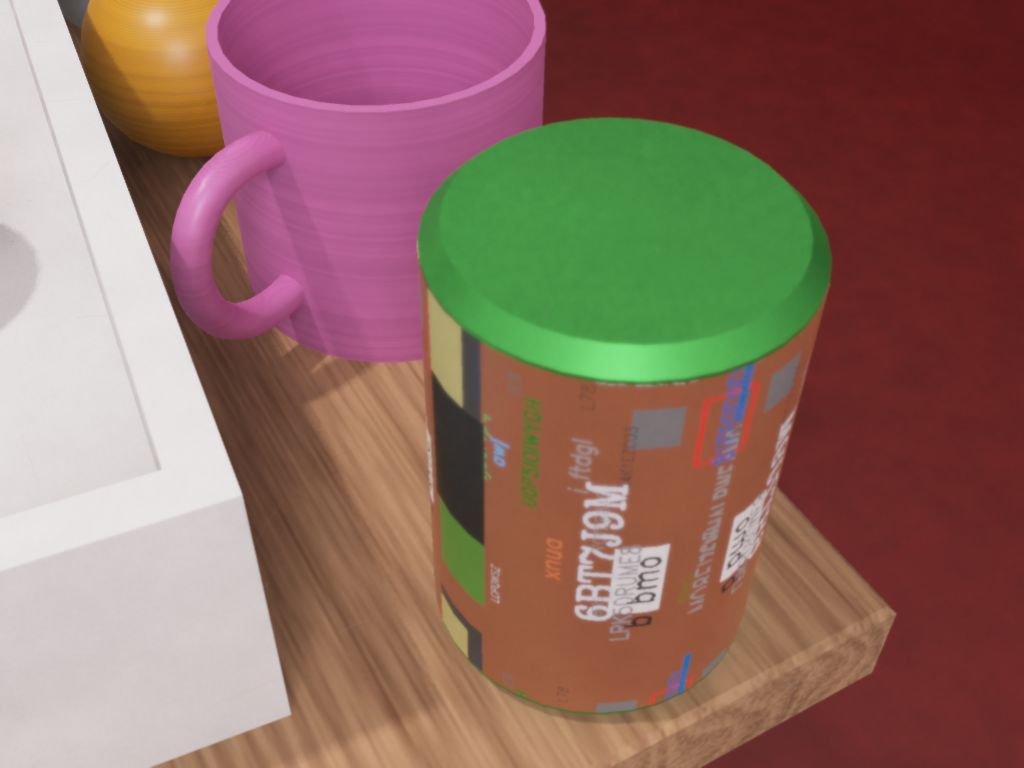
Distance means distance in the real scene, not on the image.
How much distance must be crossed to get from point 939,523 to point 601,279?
3.865 ft

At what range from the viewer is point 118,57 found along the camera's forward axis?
0.373 metres

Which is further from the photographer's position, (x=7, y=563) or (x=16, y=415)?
(x=16, y=415)

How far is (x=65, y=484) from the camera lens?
30.6 cm

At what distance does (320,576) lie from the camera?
0.954 ft

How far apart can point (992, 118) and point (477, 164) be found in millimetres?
1830

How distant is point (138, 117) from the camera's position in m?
0.383

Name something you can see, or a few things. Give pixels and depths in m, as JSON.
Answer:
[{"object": "mug", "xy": [346, 159], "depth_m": 0.296}]

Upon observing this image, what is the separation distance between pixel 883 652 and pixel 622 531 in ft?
3.397

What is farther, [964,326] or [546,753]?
[964,326]

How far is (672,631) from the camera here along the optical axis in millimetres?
243

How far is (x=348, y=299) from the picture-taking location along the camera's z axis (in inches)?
12.94

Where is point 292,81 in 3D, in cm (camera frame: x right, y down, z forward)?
(-6.7, -9.2, 36.3)

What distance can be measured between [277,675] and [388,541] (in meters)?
0.055

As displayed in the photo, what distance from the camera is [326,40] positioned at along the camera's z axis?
362mm

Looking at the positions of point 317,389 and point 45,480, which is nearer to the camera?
point 45,480

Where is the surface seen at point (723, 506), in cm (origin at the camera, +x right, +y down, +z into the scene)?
(3.9, 2.2, 21.9)

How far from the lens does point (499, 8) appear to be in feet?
1.128
